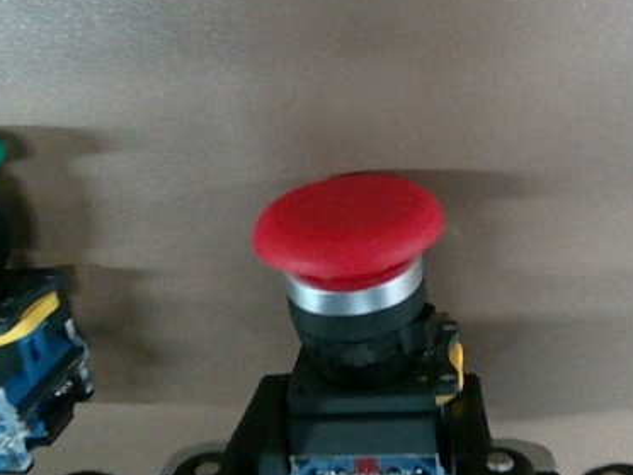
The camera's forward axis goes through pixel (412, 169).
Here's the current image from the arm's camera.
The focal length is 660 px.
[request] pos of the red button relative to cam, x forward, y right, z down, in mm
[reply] 133, -13, 13
